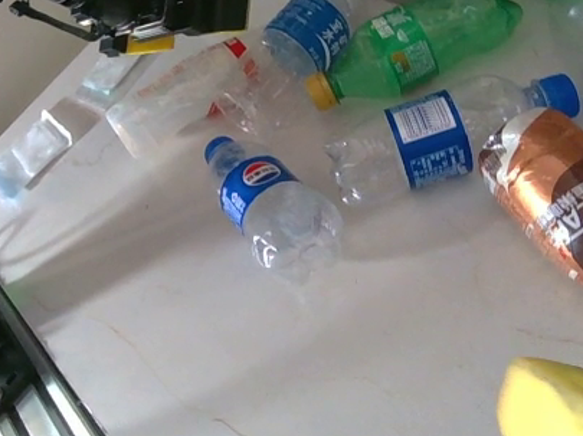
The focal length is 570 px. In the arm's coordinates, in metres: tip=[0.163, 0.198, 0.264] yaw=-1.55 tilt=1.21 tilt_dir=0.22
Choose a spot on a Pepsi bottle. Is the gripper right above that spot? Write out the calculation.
Pepsi bottle: pixel (285, 213)
Spot straight below the gripper: below the picture
Gap right in the picture ≈ -0.055 m
Gap up in the picture ≈ 0.181 m
Picture right, in the arm's axes = (cos(yaw), sin(yaw)) = (cos(-1.55), sin(-1.55)) = (0.021, -1.000)
Picture up, in the arm's axes = (-sin(yaw), cos(yaw)) = (1.000, 0.021)
Move = gap right × picture right + gap up × picture up = -0.055 × (0.021, -1.000) + 0.181 × (1.000, 0.021) = (0.180, 0.059) m
Target = tip + move = (0.163, 0.198) + (0.180, 0.059) = (0.343, 0.257) m
Length of the move = √(0.180² + 0.059²) = 0.189 m
Lined up (within 0.02 m)? 0.189 ≥ 0.02, so no
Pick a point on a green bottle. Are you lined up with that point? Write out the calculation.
Green bottle: pixel (422, 38)
Spot straight below the gripper: below the picture
Gap right in the picture ≈ 0.057 m
Gap up in the picture ≈ 0.303 m
Picture right, in the arm's axes = (cos(yaw), sin(yaw)) = (cos(-1.55), sin(-1.55)) = (0.021, -1.000)
Picture up, in the arm's axes = (-sin(yaw), cos(yaw)) = (1.000, 0.021)
Move = gap right × picture right + gap up × picture up = 0.057 × (0.021, -1.000) + 0.303 × (1.000, 0.021) = (0.304, -0.051) m
Target = tip + move = (0.163, 0.198) + (0.304, -0.051) = (0.467, 0.147) m
Length of the move = √(0.304² + (-0.051)²) = 0.308 m
Lined up (within 0.02 m)? 0.308 ≥ 0.02, so no
